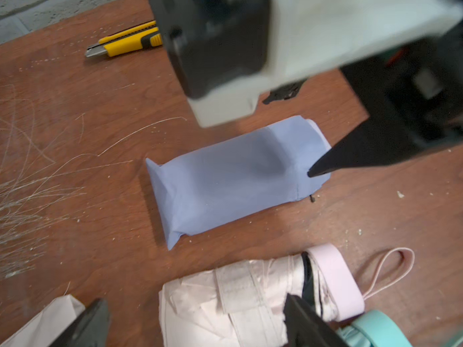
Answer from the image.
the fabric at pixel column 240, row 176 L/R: right
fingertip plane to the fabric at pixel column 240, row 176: 4.9 inches
